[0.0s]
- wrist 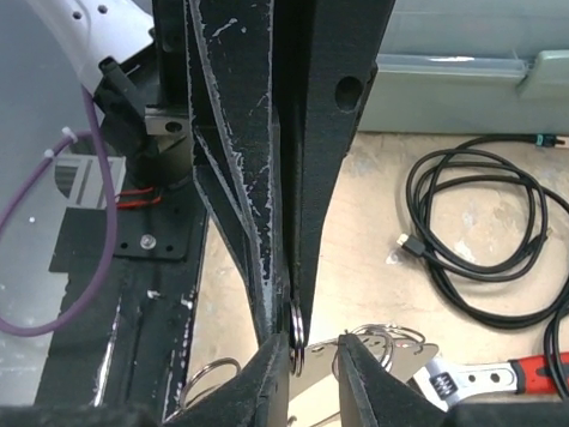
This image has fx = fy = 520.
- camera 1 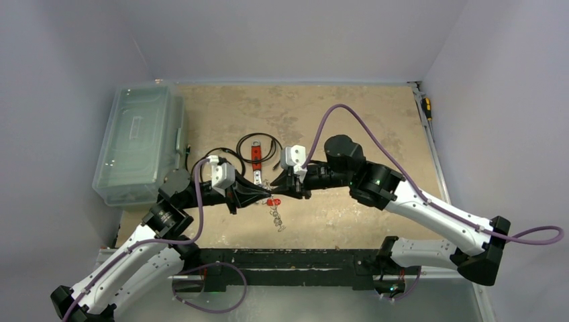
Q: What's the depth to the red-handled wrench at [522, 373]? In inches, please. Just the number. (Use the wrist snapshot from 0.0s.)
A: 16.5
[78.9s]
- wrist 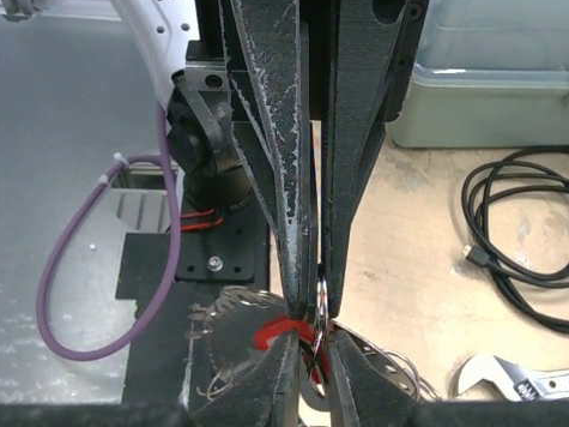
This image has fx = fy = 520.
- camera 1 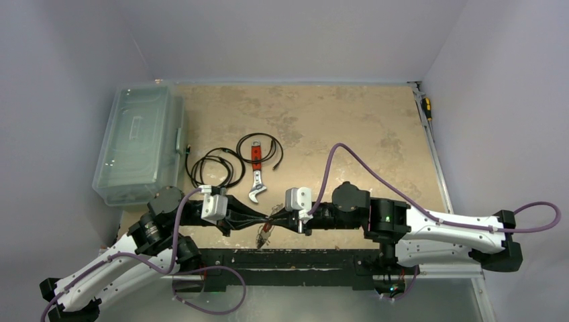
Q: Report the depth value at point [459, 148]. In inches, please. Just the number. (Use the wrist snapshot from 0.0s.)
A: 21.5
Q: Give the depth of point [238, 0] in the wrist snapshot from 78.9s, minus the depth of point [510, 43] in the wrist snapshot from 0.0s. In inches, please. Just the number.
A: -12.9
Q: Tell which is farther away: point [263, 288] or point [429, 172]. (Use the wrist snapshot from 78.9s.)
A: point [429, 172]
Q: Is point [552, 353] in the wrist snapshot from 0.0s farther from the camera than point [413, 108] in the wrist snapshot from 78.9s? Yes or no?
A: no
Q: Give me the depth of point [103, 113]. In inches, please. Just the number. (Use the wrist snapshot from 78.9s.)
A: 22.3
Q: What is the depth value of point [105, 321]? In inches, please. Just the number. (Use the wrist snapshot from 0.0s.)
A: 17.5
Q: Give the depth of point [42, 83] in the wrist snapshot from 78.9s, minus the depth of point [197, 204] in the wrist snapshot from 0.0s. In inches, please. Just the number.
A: 3.3
